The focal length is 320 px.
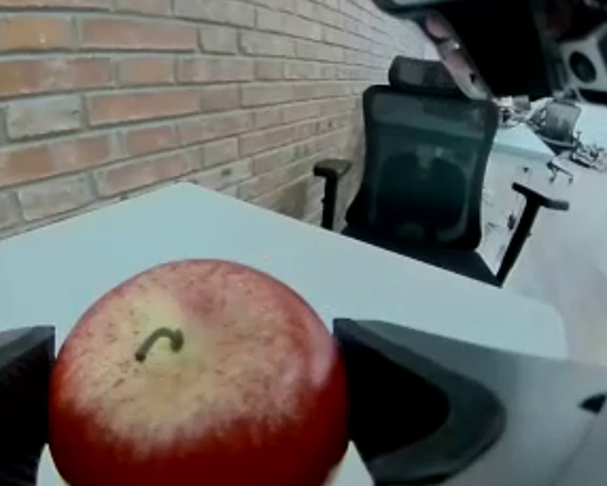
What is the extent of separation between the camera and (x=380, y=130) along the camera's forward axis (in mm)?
1185

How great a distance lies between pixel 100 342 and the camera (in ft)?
0.23

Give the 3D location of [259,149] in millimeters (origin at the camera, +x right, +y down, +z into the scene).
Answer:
(-99, -225, 752)

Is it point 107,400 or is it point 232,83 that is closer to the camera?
point 107,400

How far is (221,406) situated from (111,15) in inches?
19.62

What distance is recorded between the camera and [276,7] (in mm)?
637

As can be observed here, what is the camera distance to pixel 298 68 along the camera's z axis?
2.618 ft

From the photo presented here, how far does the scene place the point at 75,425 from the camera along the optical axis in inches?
2.40

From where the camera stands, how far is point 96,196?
409 mm

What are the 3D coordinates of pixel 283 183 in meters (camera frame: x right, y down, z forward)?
(-0.053, -0.167, 0.905)

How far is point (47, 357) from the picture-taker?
74 mm

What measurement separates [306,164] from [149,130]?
0.61m

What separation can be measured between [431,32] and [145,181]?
0.47m

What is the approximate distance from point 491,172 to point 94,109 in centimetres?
288.9

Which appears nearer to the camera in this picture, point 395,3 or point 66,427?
point 66,427

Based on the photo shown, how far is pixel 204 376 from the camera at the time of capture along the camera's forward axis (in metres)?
0.07

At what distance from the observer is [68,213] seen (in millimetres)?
377

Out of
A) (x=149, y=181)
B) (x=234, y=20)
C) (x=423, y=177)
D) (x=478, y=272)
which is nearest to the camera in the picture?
(x=149, y=181)

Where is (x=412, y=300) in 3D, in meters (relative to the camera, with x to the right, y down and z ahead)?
(0.113, 0.059, 0.345)

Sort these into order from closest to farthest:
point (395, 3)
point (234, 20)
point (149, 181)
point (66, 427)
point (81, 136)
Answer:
point (66, 427), point (395, 3), point (81, 136), point (149, 181), point (234, 20)

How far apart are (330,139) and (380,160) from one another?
0.21 m

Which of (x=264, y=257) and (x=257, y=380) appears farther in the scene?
(x=264, y=257)

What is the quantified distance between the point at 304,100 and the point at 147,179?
0.56 metres
